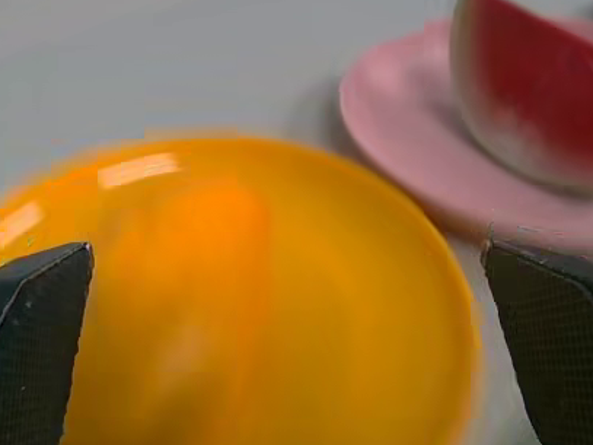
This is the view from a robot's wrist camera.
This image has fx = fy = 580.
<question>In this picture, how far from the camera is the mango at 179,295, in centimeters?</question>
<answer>16.8</answer>
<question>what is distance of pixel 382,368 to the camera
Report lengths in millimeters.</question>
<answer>197</answer>
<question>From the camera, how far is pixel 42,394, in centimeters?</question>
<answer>7.5</answer>
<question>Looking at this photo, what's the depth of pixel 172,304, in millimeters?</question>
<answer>165</answer>
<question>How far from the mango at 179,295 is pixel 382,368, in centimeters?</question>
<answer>7.5</answer>
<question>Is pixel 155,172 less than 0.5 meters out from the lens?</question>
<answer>Yes</answer>
